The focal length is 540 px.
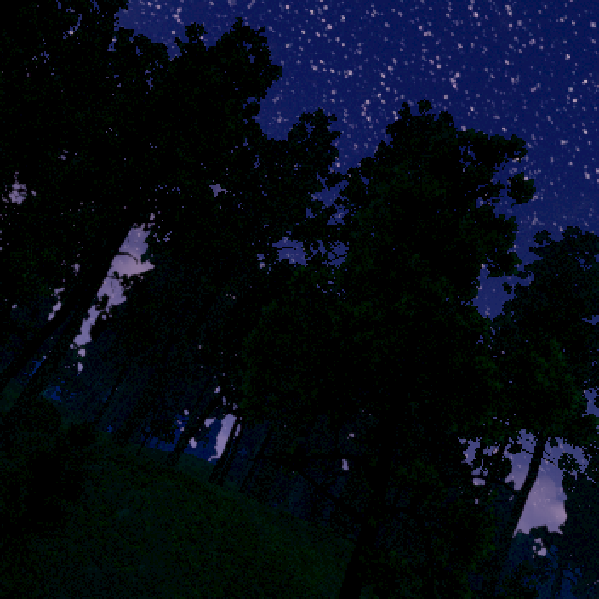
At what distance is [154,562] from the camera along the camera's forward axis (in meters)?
26.8

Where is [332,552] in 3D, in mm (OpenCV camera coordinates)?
(1948, 16949, 39611)

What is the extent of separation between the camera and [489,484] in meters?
51.5

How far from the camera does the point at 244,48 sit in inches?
1652

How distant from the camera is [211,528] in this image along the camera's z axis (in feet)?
104

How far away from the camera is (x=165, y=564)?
27.3 meters

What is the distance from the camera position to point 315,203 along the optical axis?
200 feet

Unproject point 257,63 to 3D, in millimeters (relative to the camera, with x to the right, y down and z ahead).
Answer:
(-3635, -19925, 43711)

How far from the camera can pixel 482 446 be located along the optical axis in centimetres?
5496

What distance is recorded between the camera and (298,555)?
37.1m

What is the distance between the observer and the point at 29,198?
2155 cm
